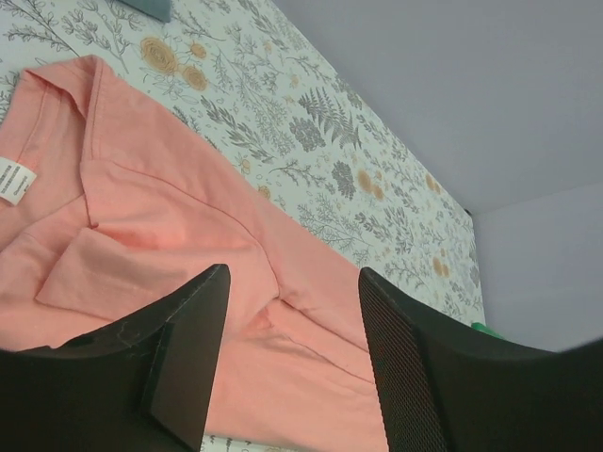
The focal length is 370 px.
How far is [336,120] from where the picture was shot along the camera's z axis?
0.590m

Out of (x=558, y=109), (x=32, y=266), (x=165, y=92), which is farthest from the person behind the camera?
(x=558, y=109)

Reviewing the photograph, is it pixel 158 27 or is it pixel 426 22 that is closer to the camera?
pixel 158 27

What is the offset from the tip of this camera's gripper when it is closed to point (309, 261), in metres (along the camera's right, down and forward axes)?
(0.020, 0.019, 0.286)

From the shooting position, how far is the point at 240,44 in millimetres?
460

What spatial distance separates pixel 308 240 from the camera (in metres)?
0.447

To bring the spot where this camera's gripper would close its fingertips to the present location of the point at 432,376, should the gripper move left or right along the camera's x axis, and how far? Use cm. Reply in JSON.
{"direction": "right", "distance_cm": 2.7}

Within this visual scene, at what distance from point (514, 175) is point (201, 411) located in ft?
3.073

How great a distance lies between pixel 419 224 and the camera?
28.38 inches

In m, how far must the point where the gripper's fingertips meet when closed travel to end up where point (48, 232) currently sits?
0.189

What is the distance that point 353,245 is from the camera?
530mm

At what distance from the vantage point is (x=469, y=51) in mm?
598

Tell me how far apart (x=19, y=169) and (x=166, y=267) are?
0.115m

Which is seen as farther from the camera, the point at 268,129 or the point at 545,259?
the point at 545,259

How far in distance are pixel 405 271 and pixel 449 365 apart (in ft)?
1.943

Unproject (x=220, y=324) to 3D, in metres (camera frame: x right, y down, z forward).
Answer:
(-0.028, 0.036, 0.139)

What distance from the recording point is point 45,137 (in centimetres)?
26.3

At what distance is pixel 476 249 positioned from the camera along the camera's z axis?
0.953 m

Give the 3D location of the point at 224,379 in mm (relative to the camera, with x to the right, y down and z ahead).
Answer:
(-59, 128, 314)

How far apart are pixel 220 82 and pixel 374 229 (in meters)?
0.319

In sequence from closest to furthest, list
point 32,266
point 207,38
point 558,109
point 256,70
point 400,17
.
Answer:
point 32,266 < point 207,38 < point 256,70 < point 400,17 < point 558,109

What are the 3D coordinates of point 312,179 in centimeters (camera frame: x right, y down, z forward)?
(2.5, -6.7, 49.8)

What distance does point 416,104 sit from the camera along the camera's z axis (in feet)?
2.300

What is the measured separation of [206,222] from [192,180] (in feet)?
0.131

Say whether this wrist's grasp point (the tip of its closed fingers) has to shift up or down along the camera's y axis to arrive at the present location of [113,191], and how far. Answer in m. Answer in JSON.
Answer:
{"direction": "up", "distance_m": 0.047}

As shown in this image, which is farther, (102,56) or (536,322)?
(536,322)

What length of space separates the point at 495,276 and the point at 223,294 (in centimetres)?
92.9
